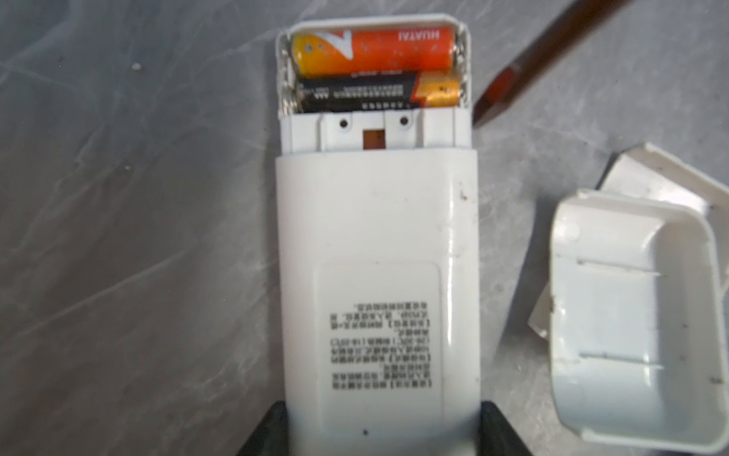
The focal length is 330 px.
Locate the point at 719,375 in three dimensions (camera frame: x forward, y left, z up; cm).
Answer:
(7.3, -8.5, -3.3)

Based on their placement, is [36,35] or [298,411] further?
[36,35]

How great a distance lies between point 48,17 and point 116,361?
0.347 ft

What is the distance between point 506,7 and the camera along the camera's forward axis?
96mm

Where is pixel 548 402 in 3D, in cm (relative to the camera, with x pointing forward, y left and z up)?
(9.6, -5.6, -5.0)

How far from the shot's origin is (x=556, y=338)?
85 millimetres

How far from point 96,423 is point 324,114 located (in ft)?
0.39

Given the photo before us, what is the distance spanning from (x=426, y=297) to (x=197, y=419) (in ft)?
0.28

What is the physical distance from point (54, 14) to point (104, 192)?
55 mm

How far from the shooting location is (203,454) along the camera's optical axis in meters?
0.11

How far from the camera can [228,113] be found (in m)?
0.11

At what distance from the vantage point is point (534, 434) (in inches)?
3.80

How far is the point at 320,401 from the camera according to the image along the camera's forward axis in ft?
0.27

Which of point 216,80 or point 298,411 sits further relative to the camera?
point 216,80

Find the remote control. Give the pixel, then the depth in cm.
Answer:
(377, 260), 8.1 cm

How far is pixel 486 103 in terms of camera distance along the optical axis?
97 millimetres

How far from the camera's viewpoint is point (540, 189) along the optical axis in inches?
3.76
